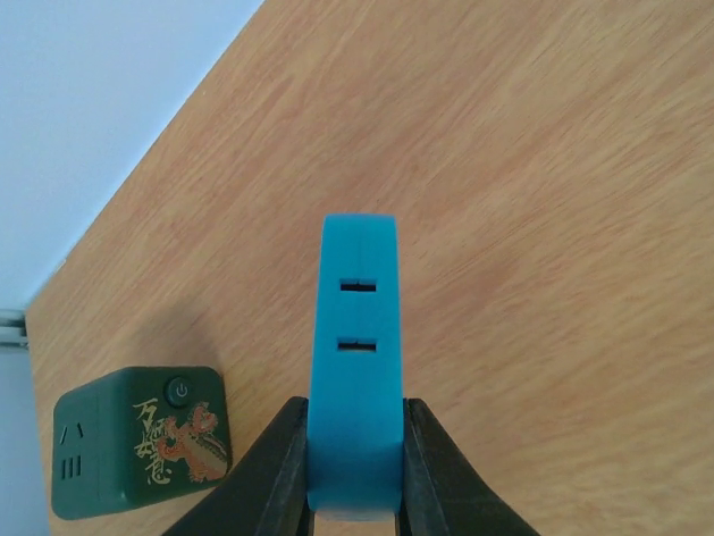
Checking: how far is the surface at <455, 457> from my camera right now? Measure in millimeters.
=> 68 mm.
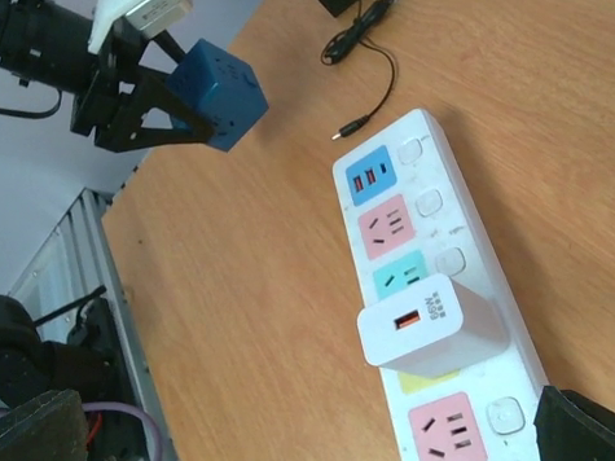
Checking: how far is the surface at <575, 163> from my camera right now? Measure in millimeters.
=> 284 mm.
